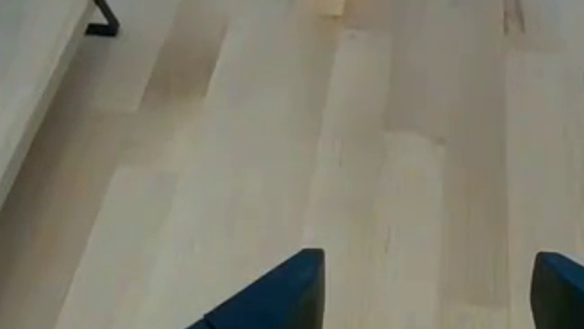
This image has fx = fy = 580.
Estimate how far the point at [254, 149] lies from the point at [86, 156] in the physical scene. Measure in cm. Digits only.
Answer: 12.0
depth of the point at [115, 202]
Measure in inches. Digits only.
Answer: 16.5
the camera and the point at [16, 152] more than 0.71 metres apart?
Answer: No.
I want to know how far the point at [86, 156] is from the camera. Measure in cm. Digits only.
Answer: 44.2
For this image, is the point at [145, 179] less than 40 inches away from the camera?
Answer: Yes.
